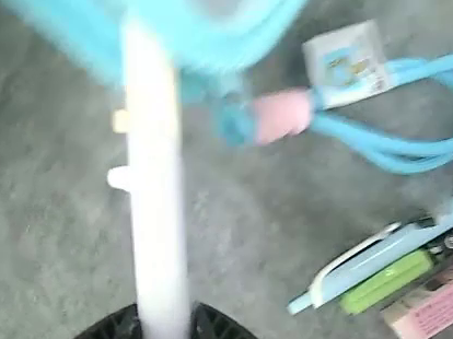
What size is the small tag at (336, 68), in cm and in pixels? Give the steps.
True size ≈ 3.1 cm
Endpoints: (309, 76), (383, 55)
Size in the image = √((383 - 309)² + (76 - 55)²) = 77 px
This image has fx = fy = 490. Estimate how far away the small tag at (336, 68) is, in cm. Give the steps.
Distance = focal length × true size / size in the image = 490 × 3.1 / 77 = 19.7 cm
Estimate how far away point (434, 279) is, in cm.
22.7
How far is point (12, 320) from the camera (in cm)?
22.2
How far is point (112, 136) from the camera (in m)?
0.203
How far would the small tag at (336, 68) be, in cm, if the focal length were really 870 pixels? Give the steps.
Distance = focal length × true size / size in the image = 870 × 3.1 / 77 = 35.0 cm
